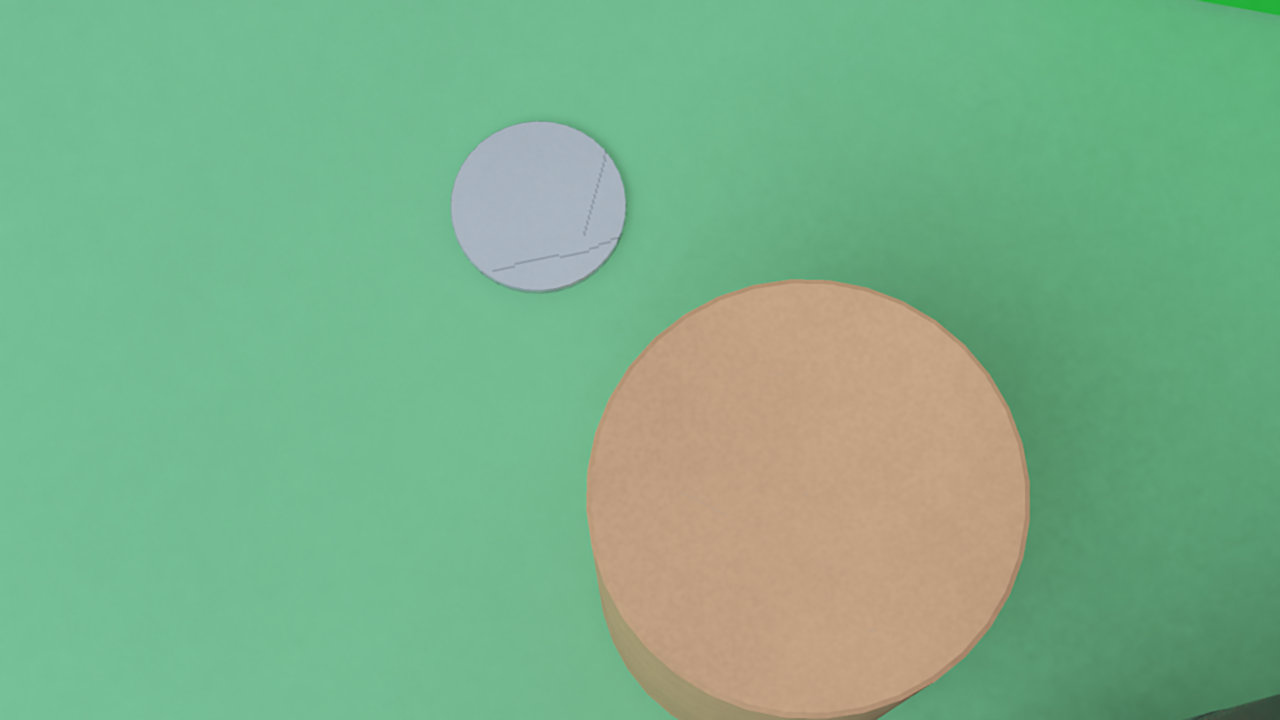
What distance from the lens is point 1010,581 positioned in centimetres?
26.7

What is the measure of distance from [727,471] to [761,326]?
0.017 m

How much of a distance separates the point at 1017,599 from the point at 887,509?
0.075 metres

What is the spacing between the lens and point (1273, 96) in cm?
35.2

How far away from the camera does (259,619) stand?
1.106 ft

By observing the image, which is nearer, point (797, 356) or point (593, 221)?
point (797, 356)

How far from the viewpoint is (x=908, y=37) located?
0.354 meters

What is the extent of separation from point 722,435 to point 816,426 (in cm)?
1.0

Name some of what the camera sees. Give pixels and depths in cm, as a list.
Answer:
- cylinder (803, 505): 26.9 cm

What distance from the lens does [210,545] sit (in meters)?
0.339

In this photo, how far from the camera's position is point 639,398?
0.271 m

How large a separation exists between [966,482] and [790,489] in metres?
0.019

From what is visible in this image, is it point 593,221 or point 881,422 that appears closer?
point 881,422

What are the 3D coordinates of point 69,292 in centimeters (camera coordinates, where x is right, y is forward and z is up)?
(-8.0, 34.6, 1.0)

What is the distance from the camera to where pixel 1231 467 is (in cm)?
34.1

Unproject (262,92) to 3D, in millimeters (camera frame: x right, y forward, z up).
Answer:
(-54, 352, 38)

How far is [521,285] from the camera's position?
1.130ft
